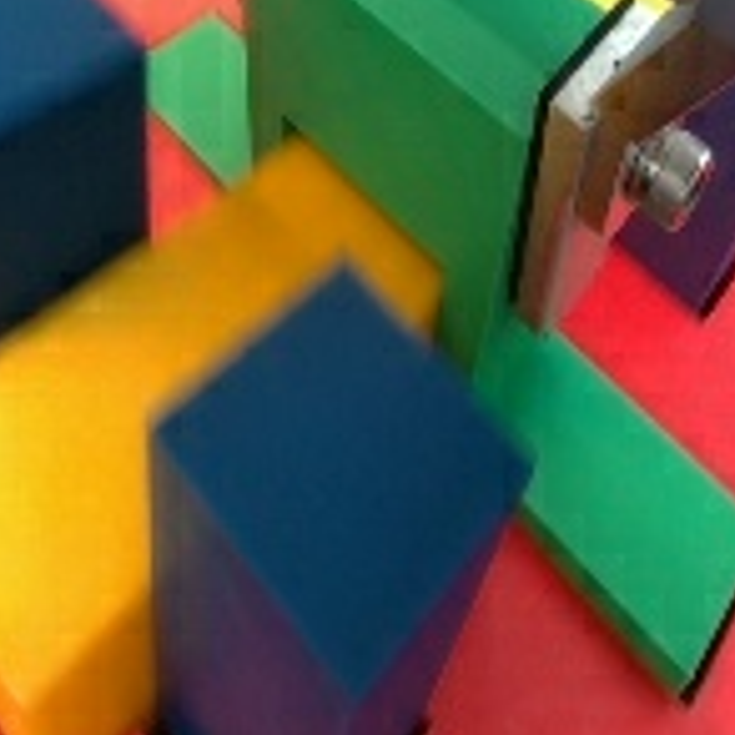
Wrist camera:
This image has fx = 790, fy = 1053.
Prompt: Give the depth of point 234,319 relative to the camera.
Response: About 4.9 in

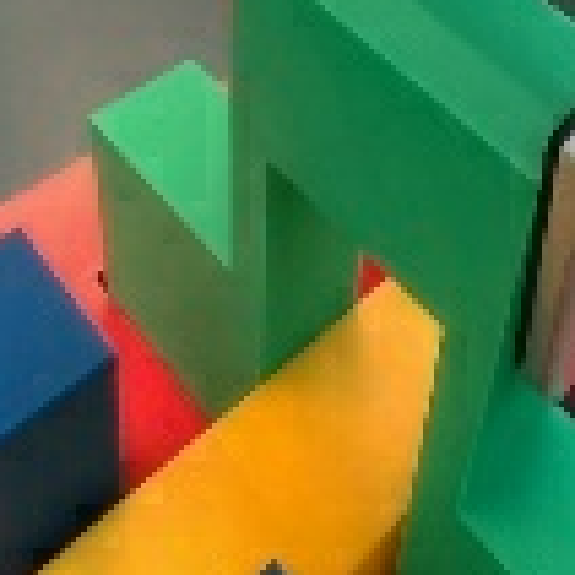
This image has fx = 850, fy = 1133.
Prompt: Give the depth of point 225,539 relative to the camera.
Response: About 6.3 in

